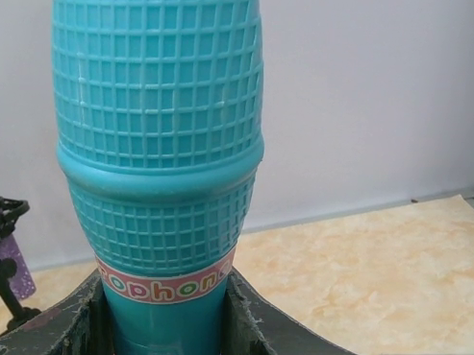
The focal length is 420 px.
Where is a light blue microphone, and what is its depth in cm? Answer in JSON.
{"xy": [159, 61], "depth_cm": 6.4}
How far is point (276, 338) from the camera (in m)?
0.082
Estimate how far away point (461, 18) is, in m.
0.503
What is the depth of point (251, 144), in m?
0.079
